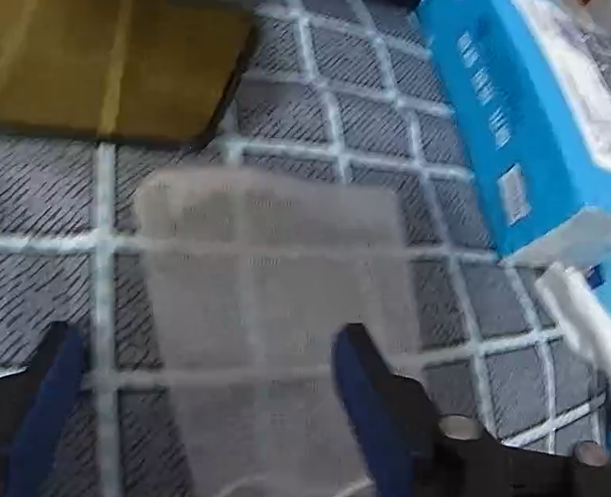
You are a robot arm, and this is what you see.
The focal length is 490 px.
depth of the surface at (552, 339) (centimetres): 19.9
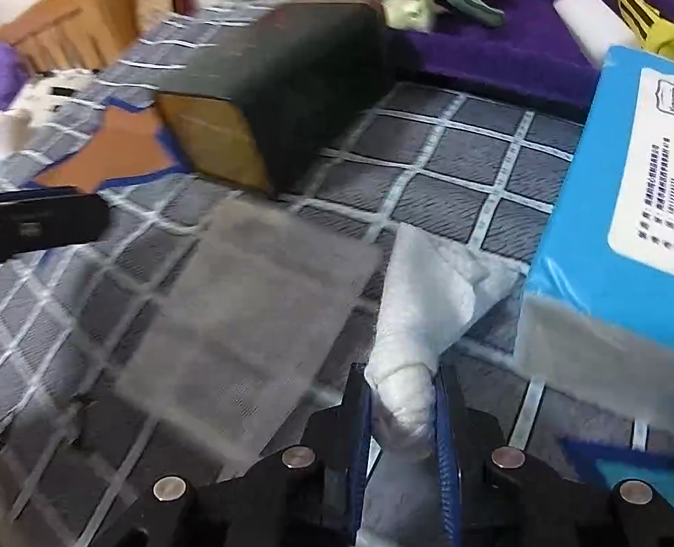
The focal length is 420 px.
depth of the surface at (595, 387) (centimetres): 10.7
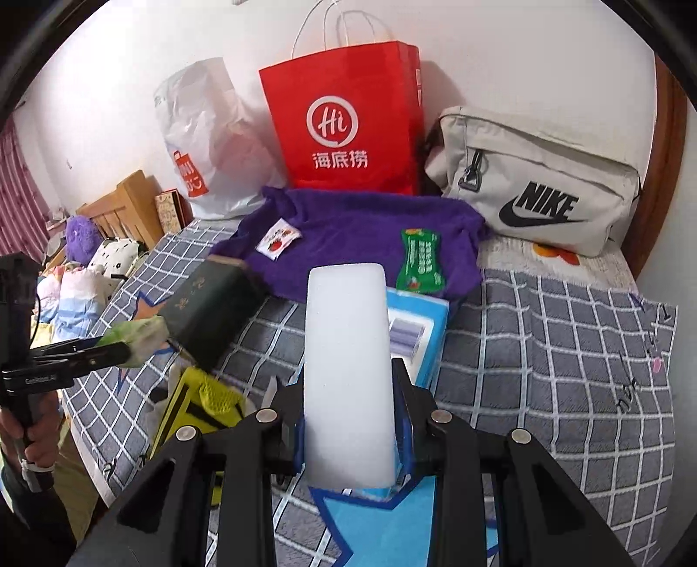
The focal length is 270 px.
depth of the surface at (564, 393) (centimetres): 18.2
